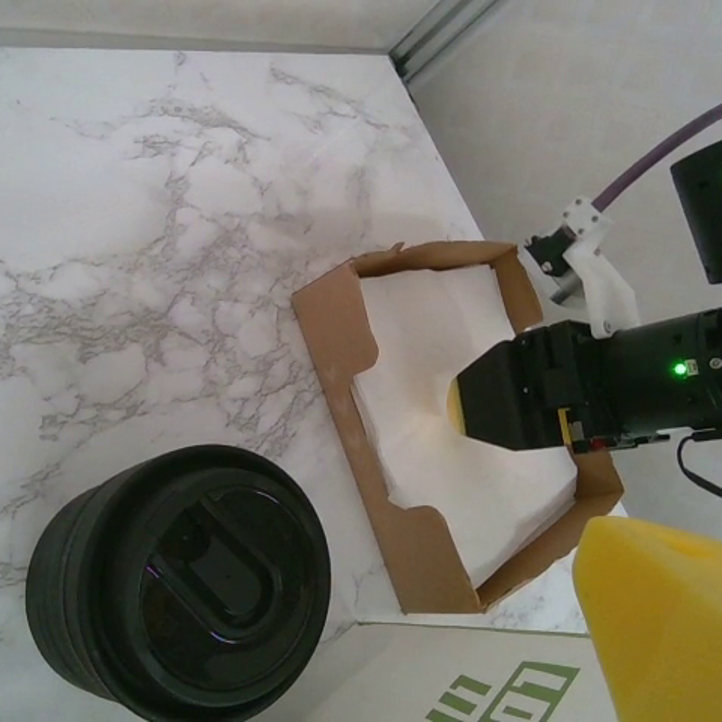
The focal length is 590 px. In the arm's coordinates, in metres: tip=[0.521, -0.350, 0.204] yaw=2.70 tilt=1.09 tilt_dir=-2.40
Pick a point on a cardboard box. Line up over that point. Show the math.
Cardboard box: at (337, 354)
Spot straight below the gripper: (71, 583)
Offset right in the picture ~ 0.151 m
Offset up in the picture ~ 0.140 m
Picture right, in the arm's axes = (cos(yaw), sin(yaw)) = (cos(2.70), sin(2.70)) = (-0.904, 0.427)
Picture up, in the arm's axes = (-sin(yaw), cos(yaw)) = (-0.427, -0.904)
Move = offset right * picture right + offset up * picture up = 0.151 * (-0.904, 0.427) + 0.140 * (-0.427, -0.904) = (-0.196, -0.062) m
Goal = tip + move = (0.521, -0.350) + (-0.196, -0.062) = (0.325, -0.412) m
Length of the move = sqrt((-0.196)**2 + (-0.062)**2) = 0.206 m
Lined up before the move (within 0.02 m)? 0.206 >= 0.02, so no
